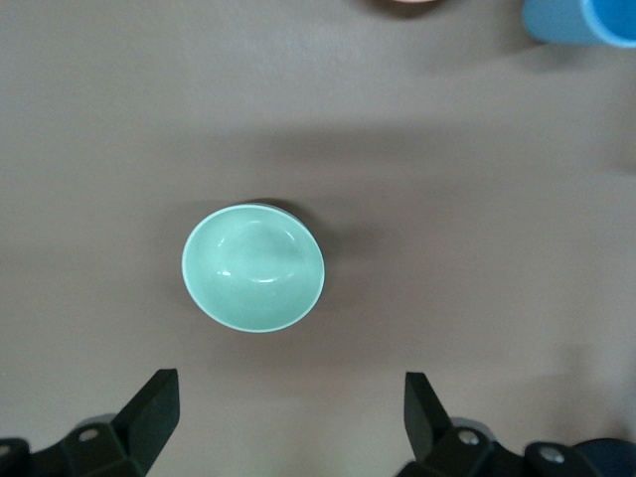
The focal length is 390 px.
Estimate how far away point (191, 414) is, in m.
0.501
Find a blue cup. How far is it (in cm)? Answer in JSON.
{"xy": [574, 22], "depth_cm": 26.0}
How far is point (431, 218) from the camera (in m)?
0.399
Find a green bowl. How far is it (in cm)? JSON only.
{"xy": [252, 265], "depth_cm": 41.2}
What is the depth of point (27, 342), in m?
0.460
